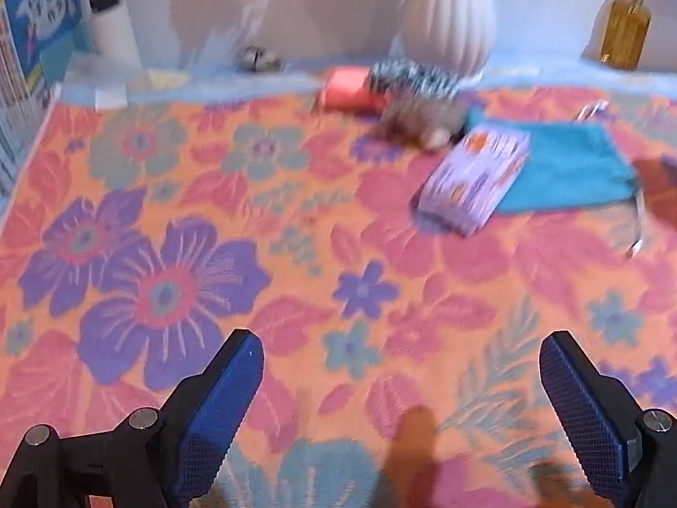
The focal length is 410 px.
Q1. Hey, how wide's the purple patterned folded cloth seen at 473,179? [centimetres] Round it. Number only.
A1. 4

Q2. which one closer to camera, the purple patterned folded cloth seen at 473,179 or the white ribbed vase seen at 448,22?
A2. purple patterned folded cloth

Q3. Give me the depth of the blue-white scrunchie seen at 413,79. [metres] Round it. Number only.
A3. 0.29

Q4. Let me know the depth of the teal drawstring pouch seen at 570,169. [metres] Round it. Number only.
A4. 0.28

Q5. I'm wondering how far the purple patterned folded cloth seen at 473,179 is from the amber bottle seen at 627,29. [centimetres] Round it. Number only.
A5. 40

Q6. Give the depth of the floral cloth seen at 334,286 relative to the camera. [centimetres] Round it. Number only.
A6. 21

